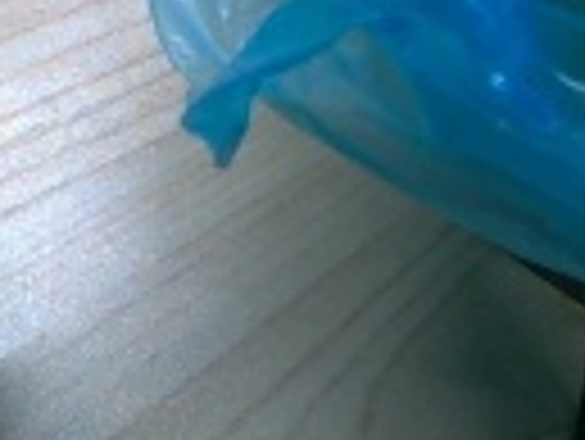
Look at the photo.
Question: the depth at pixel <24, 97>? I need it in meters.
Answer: 0.122 meters

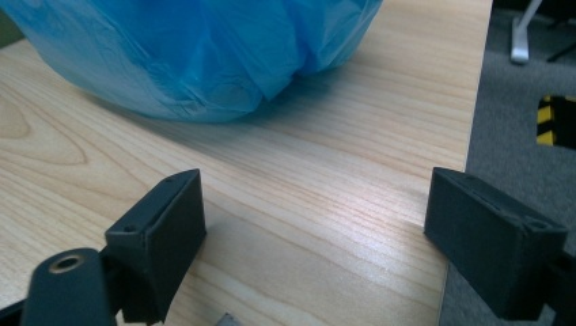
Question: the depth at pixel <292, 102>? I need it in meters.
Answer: 0.153 meters

